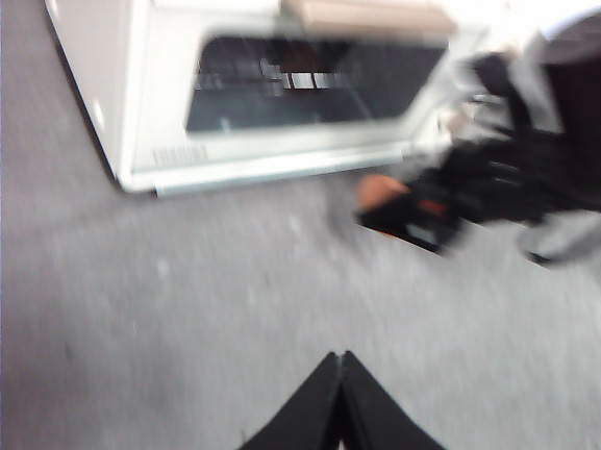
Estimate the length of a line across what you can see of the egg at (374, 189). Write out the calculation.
True span ≈ 3.8 cm
Opposite edges: (356, 199), (395, 179)
Span in pixels = sqrt((395 - 356)^2 + (199 - 179)^2) = 44 px
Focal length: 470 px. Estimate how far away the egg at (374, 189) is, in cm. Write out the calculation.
Distance from the camera = focal length * true span / span in pixels = 470 * 3.8 / 44 = 40.6 cm
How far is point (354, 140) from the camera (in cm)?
45.7
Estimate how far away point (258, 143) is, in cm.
38.9
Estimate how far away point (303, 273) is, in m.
0.41
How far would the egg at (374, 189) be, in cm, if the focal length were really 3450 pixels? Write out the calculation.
Distance from the camera = focal length * true span / span in pixels = 3450 * 3.8 / 44 = 298.0 cm
